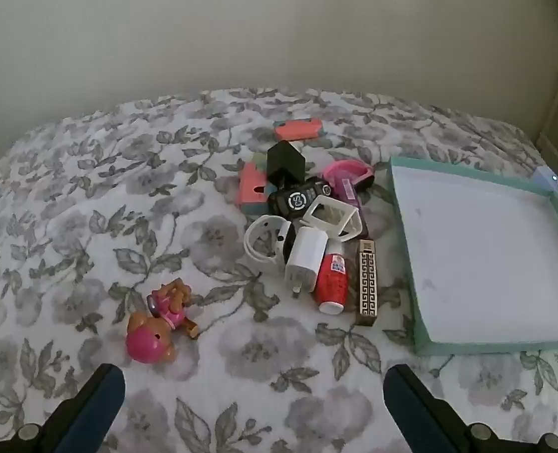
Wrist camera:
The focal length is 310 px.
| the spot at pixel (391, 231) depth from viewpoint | 320mm. |
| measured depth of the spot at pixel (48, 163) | 481mm. |
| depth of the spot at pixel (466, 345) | 208mm. |
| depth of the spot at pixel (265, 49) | 543mm. |
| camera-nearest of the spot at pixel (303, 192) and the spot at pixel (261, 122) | The spot at pixel (303, 192). |
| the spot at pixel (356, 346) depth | 238mm. |
